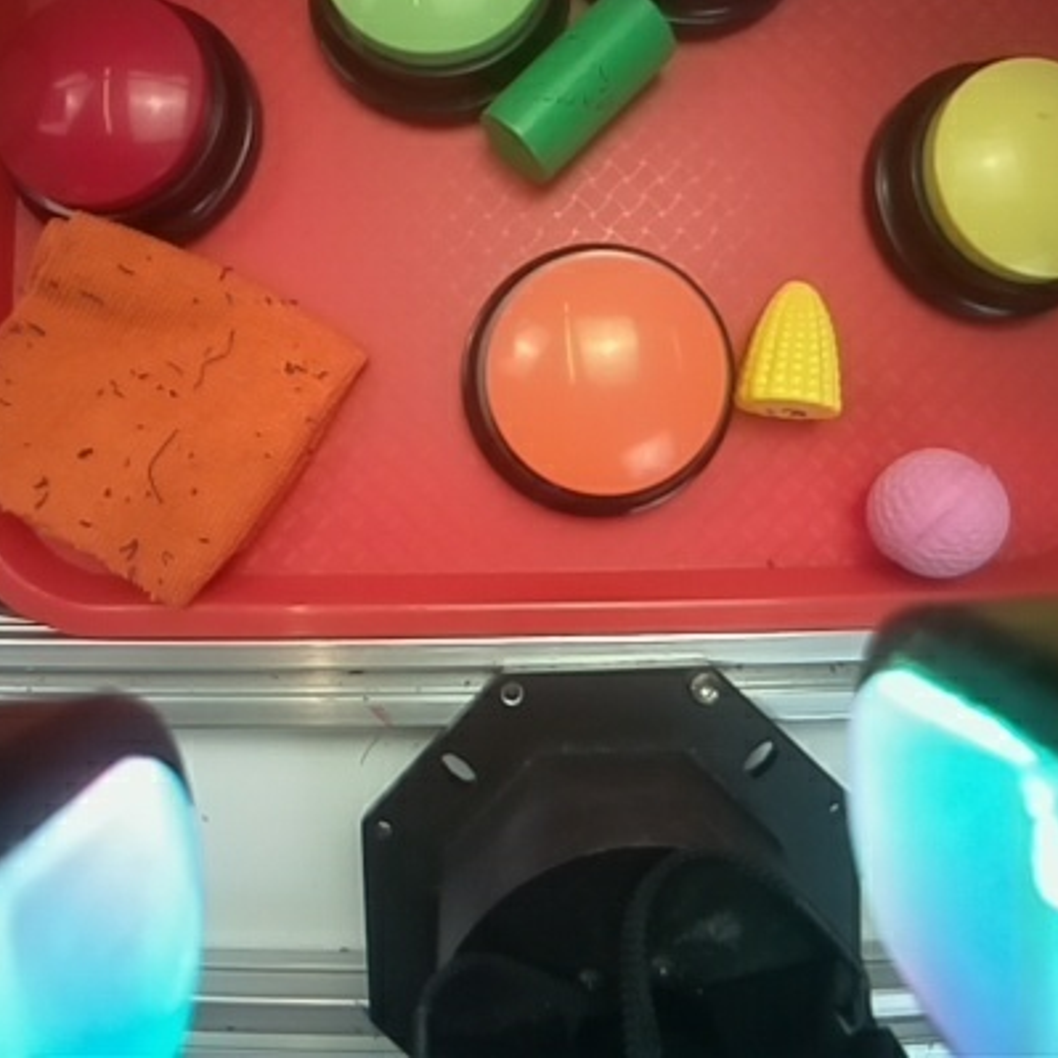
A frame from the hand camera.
Input: What would you say the width of the ball is?
Output: 4.3 centimetres
Input: In this picture, how far from the camera is the ball?
Output: 26.0 centimetres
